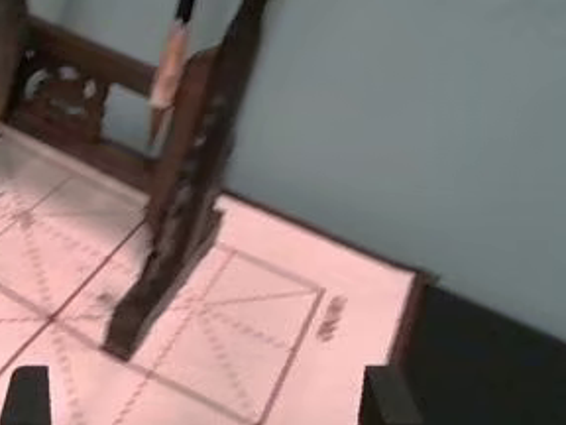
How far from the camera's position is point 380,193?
440 mm

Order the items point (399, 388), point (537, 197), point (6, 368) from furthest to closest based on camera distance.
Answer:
point (537, 197) > point (6, 368) > point (399, 388)

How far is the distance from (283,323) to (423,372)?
67mm

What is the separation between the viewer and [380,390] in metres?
0.162

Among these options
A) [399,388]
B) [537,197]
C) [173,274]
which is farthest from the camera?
[537,197]

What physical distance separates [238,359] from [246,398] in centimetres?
2.2

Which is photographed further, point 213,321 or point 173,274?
point 213,321

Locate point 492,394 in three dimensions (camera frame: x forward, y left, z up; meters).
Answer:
(0.381, -0.094, -0.083)

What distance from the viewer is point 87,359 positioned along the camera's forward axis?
0.323 m

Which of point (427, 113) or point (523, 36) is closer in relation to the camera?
point (523, 36)

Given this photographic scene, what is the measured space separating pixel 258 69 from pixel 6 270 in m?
0.173

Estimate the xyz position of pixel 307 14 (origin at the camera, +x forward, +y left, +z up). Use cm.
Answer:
(40.2, -1.2, 10.3)

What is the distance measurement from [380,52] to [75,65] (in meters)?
0.160

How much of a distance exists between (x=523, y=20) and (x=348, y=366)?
0.597ft

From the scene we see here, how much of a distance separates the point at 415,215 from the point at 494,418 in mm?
117

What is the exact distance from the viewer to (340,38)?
0.404 meters

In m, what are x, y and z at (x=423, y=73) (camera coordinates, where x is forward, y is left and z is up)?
(0.402, -0.070, 0.071)

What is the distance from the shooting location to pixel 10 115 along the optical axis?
1.127 feet

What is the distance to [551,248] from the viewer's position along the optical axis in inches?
16.96

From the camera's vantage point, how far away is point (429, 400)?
365 millimetres

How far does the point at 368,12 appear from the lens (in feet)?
1.295

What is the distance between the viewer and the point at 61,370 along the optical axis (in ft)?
1.031

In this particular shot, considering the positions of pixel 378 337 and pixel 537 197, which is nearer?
pixel 378 337
